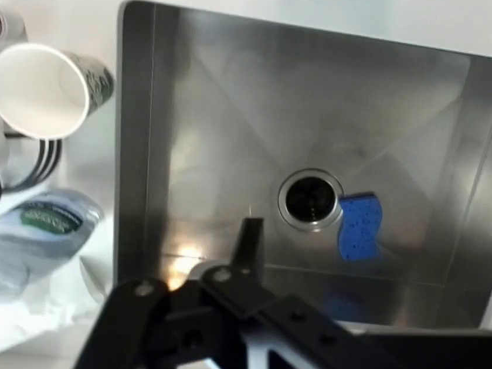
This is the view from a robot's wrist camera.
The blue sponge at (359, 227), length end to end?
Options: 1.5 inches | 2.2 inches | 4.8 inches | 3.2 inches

4.8 inches

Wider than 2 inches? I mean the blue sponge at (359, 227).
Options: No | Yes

Yes

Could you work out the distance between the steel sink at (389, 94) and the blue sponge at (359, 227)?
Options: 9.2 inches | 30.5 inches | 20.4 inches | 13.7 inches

9.2 inches

